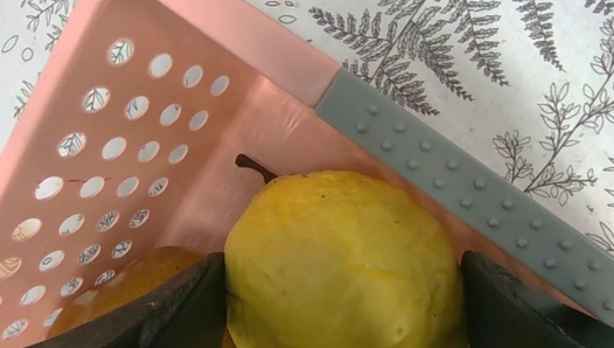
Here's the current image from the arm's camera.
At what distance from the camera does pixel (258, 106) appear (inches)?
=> Approx. 7.9 inches.
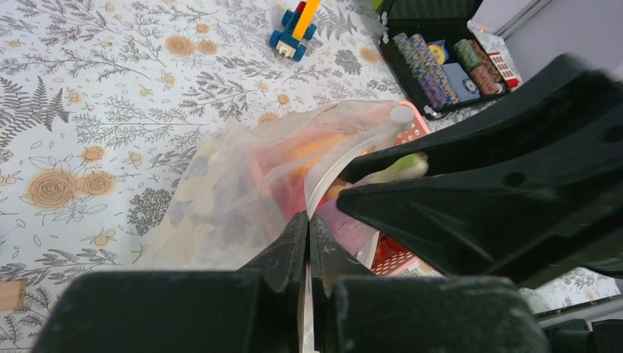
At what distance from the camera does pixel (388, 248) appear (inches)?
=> Approx. 16.5 inches.
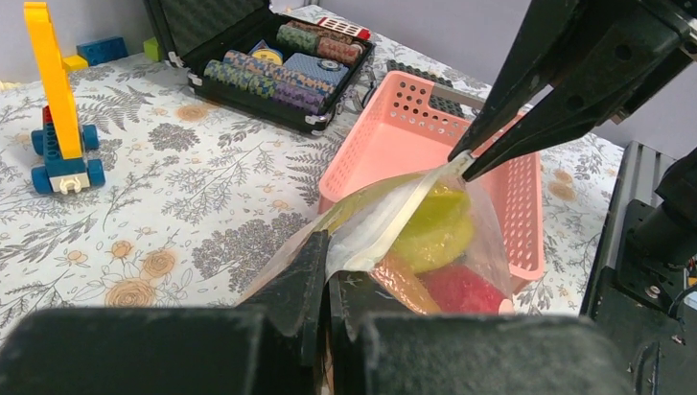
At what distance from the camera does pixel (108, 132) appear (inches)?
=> Approx. 19.2 inches.
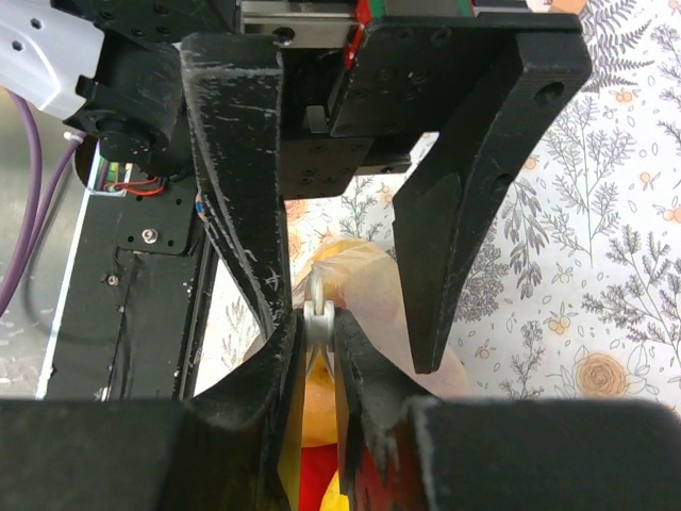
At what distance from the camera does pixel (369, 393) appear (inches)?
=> Approx. 3.1 inches.
